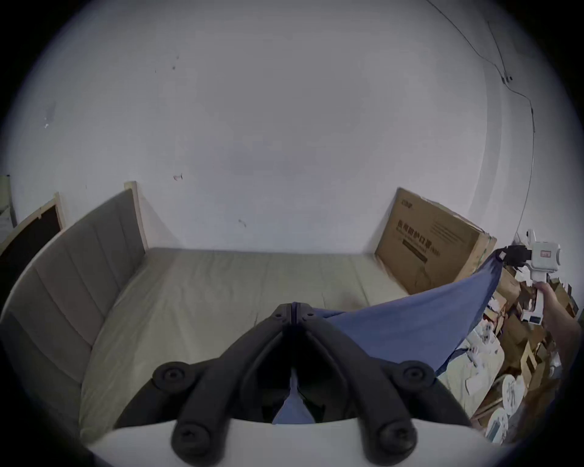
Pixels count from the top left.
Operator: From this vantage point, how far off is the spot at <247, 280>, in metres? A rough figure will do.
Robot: Close to 0.74 metres.
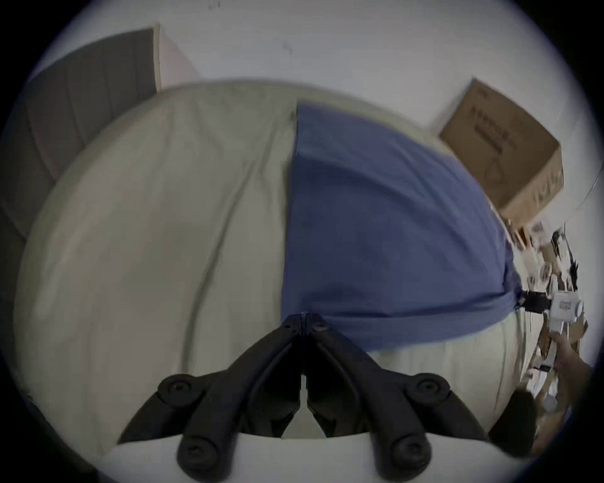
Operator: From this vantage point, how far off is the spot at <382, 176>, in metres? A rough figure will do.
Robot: Close to 0.21 metres.
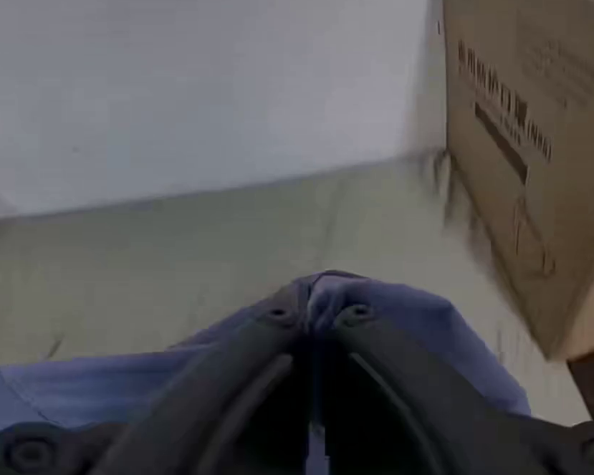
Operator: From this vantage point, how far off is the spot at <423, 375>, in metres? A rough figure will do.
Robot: Close to 0.08 metres.
